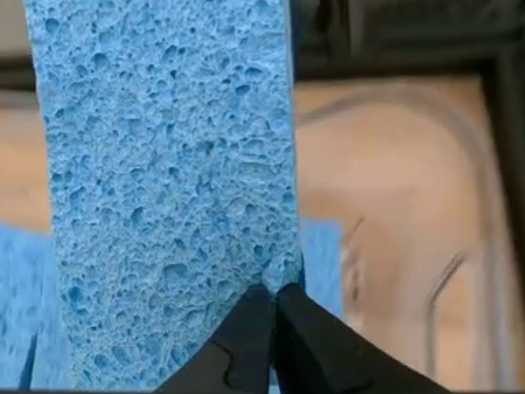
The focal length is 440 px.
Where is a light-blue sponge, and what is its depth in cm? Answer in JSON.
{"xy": [162, 60], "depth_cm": 10.6}
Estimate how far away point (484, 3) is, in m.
0.238
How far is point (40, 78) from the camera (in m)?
0.109
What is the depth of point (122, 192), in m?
0.110
